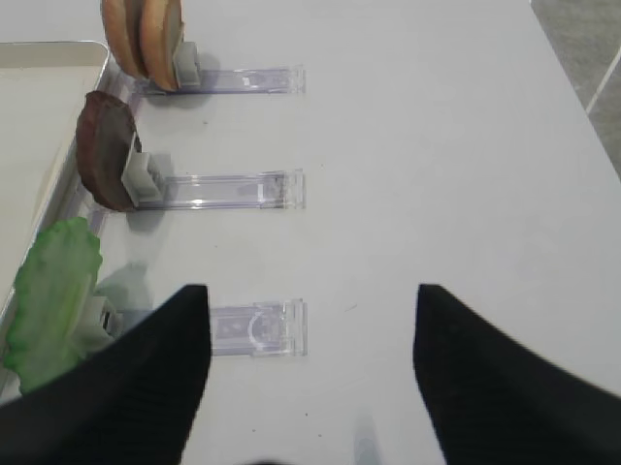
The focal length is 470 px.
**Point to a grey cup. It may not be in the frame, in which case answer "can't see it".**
can't see it

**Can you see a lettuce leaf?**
Yes

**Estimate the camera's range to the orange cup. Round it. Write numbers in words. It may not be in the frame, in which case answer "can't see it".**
can't see it

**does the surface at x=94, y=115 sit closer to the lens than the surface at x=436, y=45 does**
Yes

